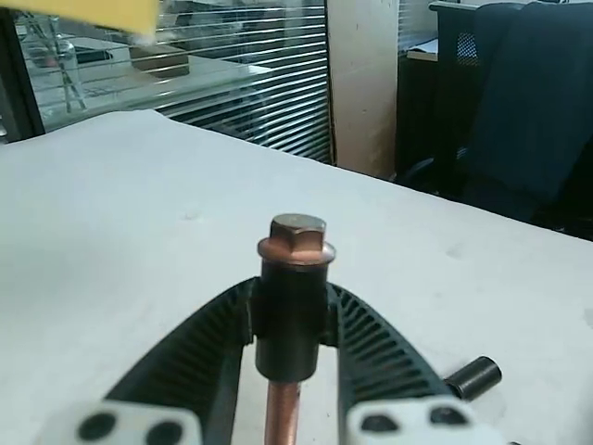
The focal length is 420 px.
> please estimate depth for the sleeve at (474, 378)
Approximately 10.6 inches
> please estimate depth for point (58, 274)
Approximately 15.0 inches
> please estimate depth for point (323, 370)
Approximately 11.5 inches
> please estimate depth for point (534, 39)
Approximately 20.9 inches
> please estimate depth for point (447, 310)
Approximately 13.6 inches
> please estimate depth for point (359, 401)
Approximately 3.3 inches
